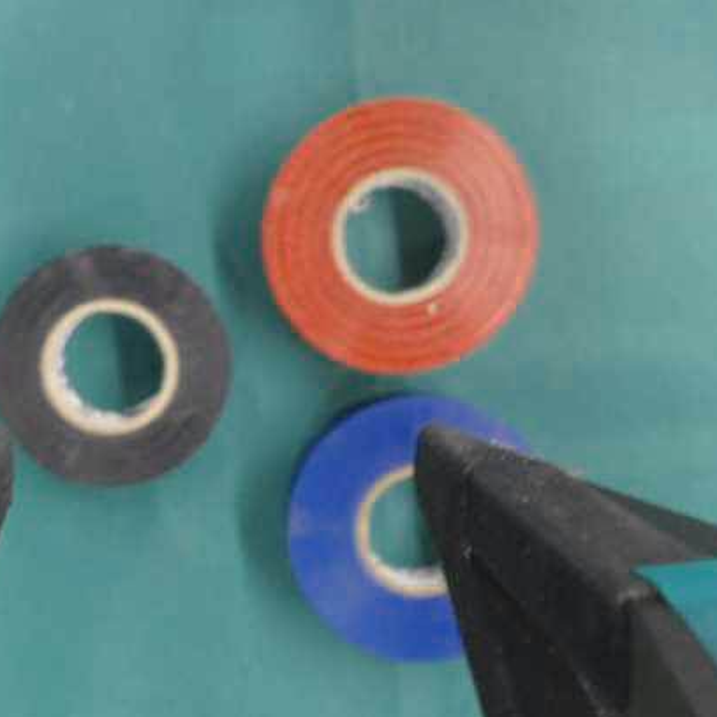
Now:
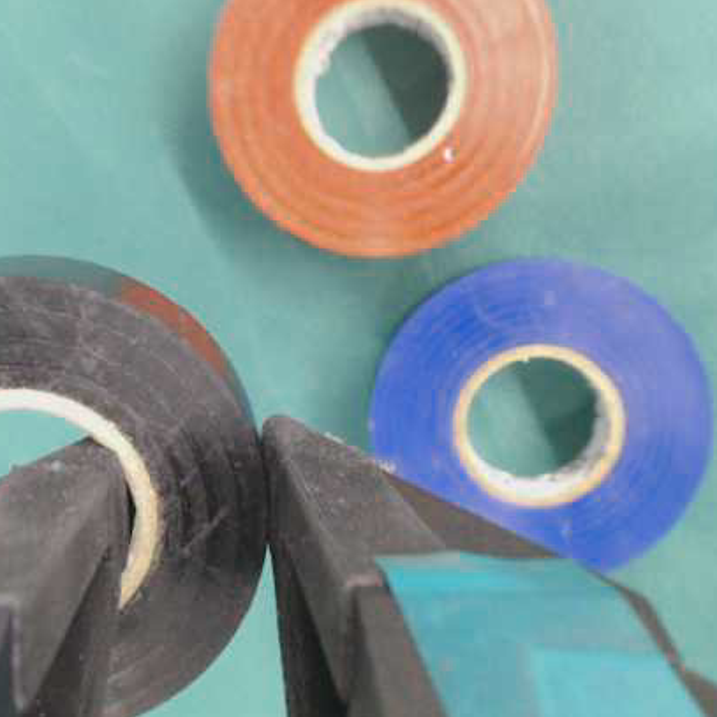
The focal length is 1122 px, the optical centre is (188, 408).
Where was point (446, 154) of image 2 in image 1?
[430, 307]
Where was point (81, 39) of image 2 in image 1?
[174, 113]
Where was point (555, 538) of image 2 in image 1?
[413, 626]
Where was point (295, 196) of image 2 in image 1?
[306, 299]
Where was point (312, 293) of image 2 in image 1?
[286, 376]
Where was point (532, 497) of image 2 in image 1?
[406, 589]
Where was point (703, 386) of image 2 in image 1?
hidden
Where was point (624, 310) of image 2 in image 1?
hidden
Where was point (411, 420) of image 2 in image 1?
[335, 500]
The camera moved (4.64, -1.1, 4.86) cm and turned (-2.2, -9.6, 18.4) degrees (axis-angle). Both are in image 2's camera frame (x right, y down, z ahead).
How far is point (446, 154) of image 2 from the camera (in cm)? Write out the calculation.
In image 1: (430, 307)
Lens distortion: small
Without the rotation = (430, 307) rotated by (2.2, 9.6, -18.4) degrees = (580, 152)
Disparity in x = 580 - 446 = 134 px
Pixels from centre = 580 - 188 = 392 px
Depth = (focal length · move right - pixels from centre · move ahead) / disparity = (1122 · 4.64 - 392 · 4.86) / 134 = (5206.08 - 1905.12) / 134 = 3300.96 / 134 = 24.6 cm
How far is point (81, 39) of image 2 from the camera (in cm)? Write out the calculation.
In image 1: (174, 113)
Lens distortion: small
Without the rotation = (174, 113) rotated by (2.2, 9.6, -18.4) degrees = (259, 55)
Disparity in x = 259 - 81 = 178 px
Pixels from centre = 259 - 188 = 71 px
Depth = (focal length · move right - pixels from centre · move ahead) / disparity = (1122 · 4.64 - 71 · 4.86) / 178 = (5206.08 - 345.06) / 178 = 4861.02 / 178 = 27.3 cm
